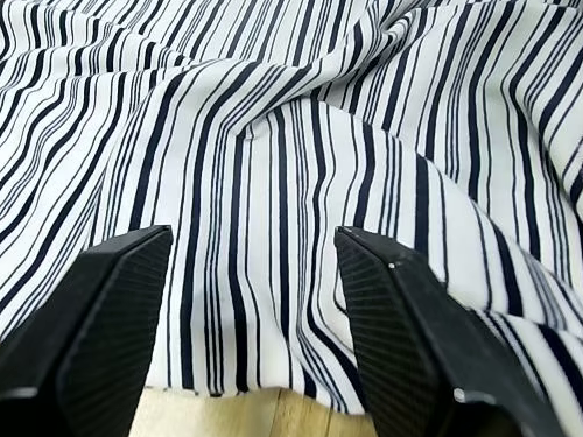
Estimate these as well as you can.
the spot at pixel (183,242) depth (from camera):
13.9 cm.
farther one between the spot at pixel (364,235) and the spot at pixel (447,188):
The spot at pixel (447,188).
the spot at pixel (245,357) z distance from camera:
12.1 cm.
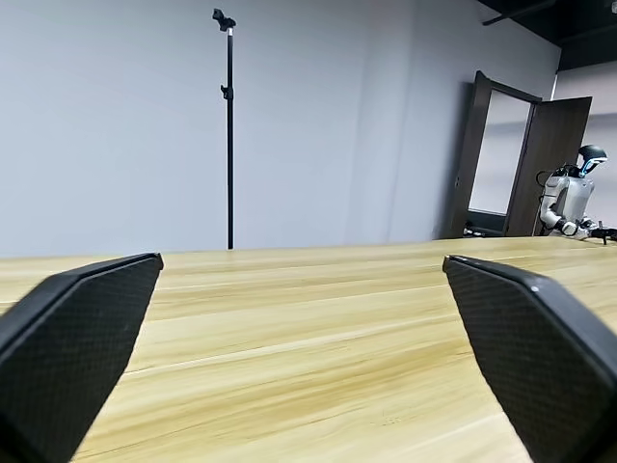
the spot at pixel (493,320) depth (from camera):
7.0 cm.
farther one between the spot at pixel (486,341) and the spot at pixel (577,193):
The spot at pixel (577,193).
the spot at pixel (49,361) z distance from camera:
5.1 cm.
